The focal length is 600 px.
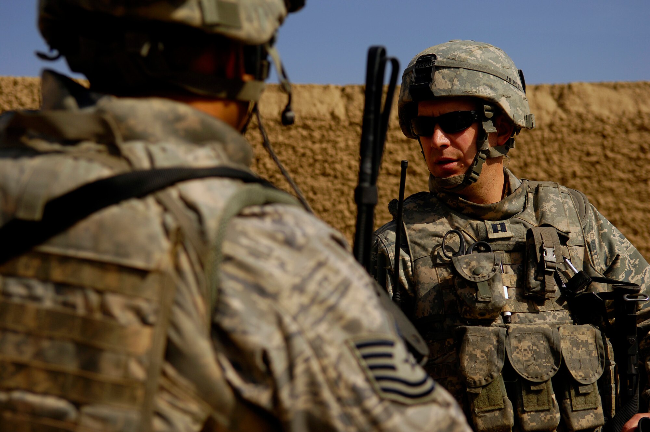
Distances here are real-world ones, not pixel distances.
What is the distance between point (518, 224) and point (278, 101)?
10.4ft

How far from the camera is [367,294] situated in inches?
41.1

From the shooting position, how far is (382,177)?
5.39m

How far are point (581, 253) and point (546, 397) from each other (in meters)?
0.64

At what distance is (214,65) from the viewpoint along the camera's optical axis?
1.18 metres

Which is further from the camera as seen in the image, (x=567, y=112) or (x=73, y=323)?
(x=567, y=112)

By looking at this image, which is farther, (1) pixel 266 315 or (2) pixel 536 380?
(2) pixel 536 380

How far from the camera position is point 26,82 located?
5.32m

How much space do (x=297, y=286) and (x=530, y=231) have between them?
1.84 m

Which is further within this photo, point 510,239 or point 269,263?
point 510,239

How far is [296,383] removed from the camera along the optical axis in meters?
0.95

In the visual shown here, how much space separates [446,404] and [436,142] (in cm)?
176

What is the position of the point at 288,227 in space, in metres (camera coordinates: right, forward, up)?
(-0.06, 1.03, -0.02)

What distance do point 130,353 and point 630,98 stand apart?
5289 millimetres

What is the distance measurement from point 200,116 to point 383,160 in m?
4.41

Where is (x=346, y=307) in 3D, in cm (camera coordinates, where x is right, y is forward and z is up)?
(4, 100, -15)

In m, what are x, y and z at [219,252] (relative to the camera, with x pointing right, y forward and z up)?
(-0.17, 0.96, -0.06)

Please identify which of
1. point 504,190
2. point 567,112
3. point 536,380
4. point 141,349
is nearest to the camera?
point 141,349

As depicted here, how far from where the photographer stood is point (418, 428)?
3.24 ft

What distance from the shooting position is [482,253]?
2.52 m

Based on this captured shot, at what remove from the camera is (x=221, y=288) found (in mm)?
960

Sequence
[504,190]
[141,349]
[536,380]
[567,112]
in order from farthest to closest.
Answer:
[567,112] > [504,190] > [536,380] > [141,349]

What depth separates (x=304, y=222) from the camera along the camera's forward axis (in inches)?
41.6
